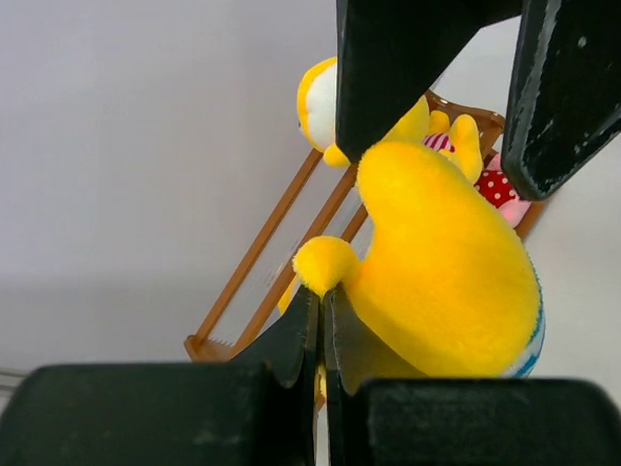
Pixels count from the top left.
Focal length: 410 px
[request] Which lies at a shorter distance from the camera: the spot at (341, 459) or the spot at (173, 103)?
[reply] spot at (341, 459)
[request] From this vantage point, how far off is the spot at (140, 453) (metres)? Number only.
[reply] 0.030
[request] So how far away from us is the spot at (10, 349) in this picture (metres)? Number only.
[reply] 0.642
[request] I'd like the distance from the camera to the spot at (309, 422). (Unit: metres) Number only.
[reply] 0.057
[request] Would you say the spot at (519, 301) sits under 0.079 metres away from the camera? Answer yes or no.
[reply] No.
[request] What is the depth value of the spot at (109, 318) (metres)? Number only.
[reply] 0.712
